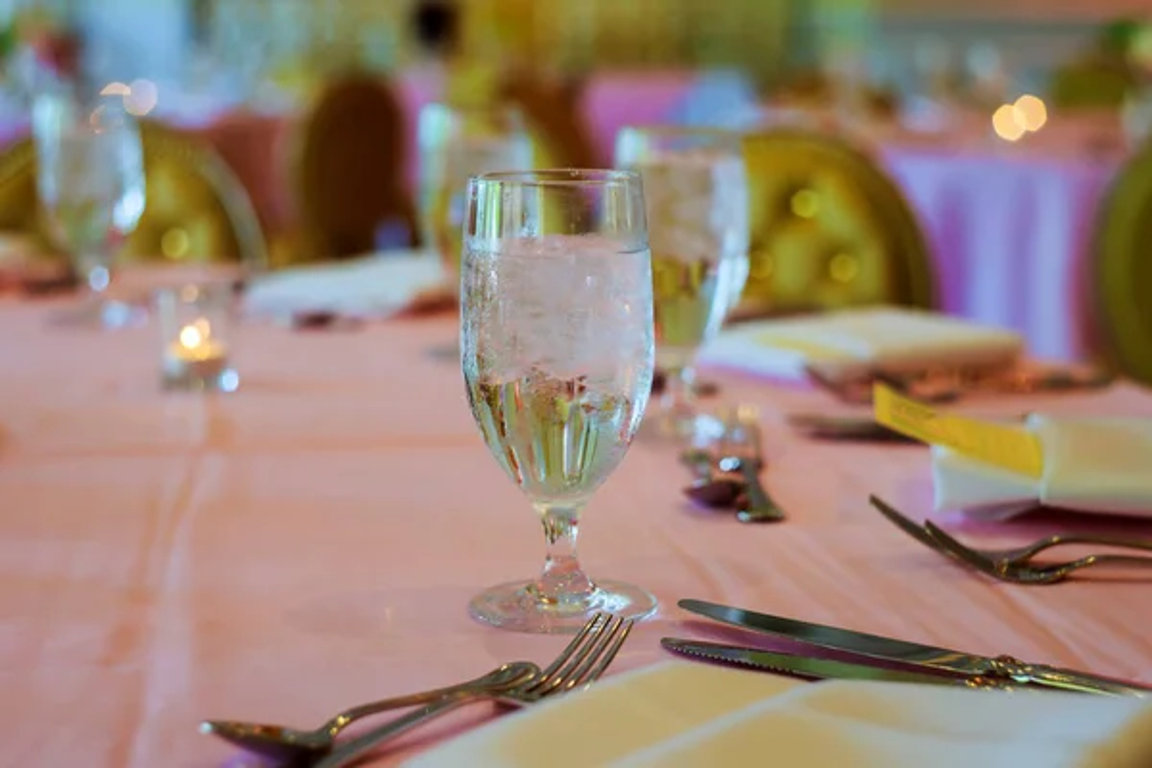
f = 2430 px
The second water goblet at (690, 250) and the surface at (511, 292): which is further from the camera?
the second water goblet at (690, 250)

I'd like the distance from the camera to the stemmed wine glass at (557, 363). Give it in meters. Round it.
0.95 m

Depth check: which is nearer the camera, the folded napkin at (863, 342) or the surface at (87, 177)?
the folded napkin at (863, 342)

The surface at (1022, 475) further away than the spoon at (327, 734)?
yep

